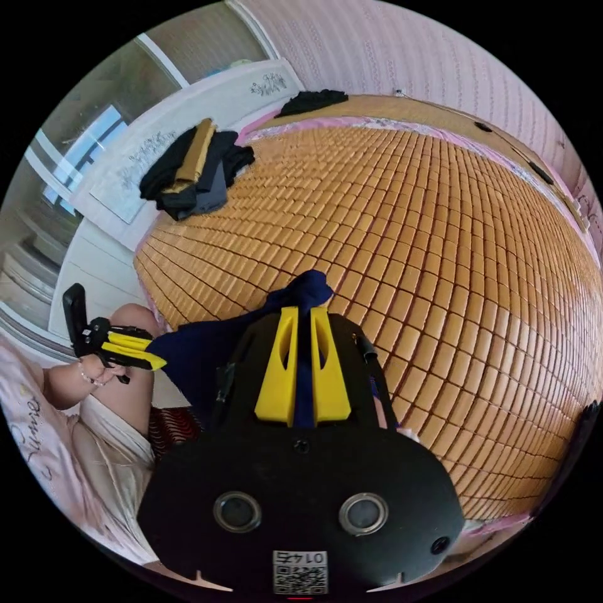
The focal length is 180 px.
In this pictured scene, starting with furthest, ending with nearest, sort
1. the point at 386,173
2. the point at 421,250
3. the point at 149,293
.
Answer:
the point at 149,293, the point at 386,173, the point at 421,250

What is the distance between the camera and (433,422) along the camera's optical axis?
5.93 inches

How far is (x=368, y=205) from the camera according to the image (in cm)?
29.3

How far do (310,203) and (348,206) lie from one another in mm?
83

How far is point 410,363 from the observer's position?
18.7 centimetres

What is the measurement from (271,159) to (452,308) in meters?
0.663

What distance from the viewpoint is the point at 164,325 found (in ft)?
1.204

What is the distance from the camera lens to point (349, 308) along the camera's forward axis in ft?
0.780

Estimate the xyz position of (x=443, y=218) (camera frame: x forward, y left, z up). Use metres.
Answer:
(0.235, -0.256, 0.163)

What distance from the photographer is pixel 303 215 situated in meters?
0.327

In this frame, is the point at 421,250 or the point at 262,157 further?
the point at 262,157

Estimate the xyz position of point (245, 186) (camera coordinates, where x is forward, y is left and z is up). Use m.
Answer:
(0.451, 0.175, 0.371)

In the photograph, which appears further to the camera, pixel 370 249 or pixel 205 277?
pixel 205 277

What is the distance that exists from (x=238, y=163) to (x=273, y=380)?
65.5cm

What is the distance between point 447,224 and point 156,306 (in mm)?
706

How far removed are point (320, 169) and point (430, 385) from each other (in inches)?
20.00

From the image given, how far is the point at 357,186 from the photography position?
12.42 inches

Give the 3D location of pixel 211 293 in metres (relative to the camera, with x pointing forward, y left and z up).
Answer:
(0.329, 0.184, 0.030)

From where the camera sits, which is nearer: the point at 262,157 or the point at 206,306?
the point at 206,306

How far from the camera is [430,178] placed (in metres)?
0.270

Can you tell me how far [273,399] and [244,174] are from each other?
68.1 centimetres

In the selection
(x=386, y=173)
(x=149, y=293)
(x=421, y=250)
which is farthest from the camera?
(x=149, y=293)

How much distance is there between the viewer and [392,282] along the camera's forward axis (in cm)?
23.1
